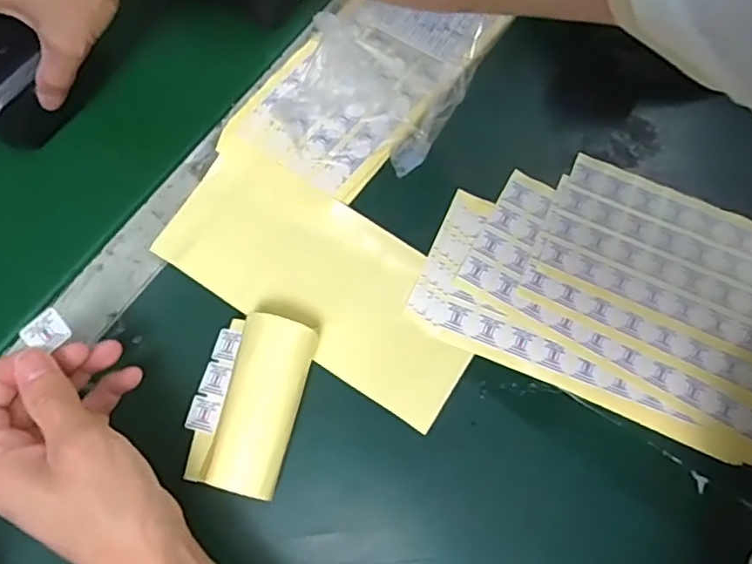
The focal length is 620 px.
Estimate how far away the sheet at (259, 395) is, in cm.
35.7
